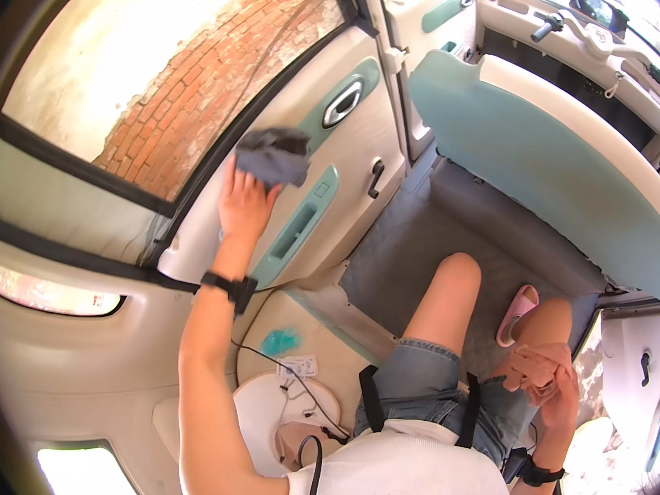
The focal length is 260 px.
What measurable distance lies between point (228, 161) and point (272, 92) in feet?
0.453

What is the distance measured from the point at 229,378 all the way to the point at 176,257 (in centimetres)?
50.4

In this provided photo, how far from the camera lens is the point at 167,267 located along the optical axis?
37.9 centimetres

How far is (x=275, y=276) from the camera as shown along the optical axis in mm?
563

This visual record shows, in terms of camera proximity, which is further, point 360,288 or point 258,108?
point 360,288

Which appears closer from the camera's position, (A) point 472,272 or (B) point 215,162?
(B) point 215,162

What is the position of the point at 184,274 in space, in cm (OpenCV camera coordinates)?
(-26.6, 4.9, 40.8)

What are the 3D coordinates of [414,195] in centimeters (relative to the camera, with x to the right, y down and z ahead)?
(34.8, -21.4, 99.5)

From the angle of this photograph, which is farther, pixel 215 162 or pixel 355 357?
pixel 355 357

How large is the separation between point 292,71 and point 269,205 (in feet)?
0.795

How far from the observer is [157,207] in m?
0.330

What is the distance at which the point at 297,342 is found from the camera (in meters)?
0.615

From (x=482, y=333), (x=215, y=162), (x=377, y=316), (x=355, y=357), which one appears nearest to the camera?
(x=215, y=162)

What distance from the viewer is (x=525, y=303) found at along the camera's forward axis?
0.700 metres

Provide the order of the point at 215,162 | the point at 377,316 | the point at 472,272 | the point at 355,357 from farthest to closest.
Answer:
the point at 377,316 → the point at 355,357 → the point at 472,272 → the point at 215,162

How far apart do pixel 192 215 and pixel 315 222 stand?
26.9cm

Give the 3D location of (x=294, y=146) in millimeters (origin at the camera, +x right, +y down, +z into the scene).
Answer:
(-63, -171, 406)

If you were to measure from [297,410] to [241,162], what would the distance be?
0.593 m

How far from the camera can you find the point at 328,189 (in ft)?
1.819

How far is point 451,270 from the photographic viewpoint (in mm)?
475

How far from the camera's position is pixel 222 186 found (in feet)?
1.239

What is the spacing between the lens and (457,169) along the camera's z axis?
721 millimetres

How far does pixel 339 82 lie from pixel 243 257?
1.190 ft
